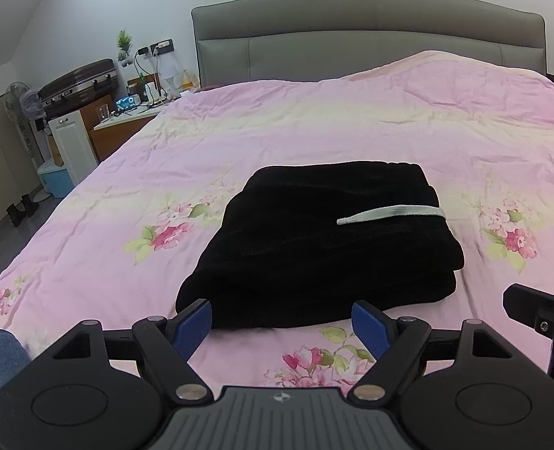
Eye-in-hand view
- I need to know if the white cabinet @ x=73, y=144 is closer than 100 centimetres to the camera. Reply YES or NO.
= NO
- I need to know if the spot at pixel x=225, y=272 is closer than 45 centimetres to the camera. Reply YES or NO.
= YES
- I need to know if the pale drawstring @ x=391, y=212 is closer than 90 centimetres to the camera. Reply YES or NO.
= YES
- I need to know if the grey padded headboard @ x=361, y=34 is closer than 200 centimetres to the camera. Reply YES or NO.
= YES
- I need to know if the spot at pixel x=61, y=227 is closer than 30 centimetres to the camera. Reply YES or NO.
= NO
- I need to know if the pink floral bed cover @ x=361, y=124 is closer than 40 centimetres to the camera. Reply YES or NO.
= NO
